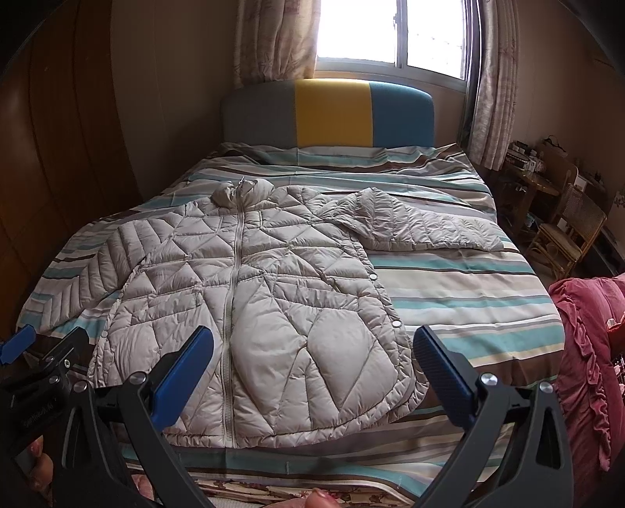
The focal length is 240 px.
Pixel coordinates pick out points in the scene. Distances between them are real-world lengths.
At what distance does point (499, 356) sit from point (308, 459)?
1.065 feet

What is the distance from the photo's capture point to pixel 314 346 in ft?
0.937

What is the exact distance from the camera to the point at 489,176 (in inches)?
51.58

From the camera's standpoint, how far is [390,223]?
0.500 meters

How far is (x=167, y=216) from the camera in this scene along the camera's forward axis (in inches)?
20.93

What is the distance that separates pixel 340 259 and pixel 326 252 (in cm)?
2.8

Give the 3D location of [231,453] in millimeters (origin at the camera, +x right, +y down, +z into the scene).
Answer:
(-102, 239, 213)

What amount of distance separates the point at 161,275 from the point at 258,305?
0.218 metres

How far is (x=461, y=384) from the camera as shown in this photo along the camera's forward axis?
0.217ft

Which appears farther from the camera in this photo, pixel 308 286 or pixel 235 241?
pixel 235 241

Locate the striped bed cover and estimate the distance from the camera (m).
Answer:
[469,301], 0.378 m

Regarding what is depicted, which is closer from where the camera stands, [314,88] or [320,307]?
[320,307]

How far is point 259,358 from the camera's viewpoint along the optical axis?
26.1cm

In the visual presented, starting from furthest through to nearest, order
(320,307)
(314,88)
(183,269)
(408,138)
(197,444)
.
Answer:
1. (408,138)
2. (314,88)
3. (183,269)
4. (320,307)
5. (197,444)

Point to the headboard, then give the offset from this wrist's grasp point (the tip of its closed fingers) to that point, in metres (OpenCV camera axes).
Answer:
[332,113], offset (0.091, -0.737, 0.867)

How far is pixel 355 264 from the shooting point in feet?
1.369

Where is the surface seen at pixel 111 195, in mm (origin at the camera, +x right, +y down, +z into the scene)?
(-1420, -453, 1196)

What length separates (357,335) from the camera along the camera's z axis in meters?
0.301

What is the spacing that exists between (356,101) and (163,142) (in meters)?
1.295
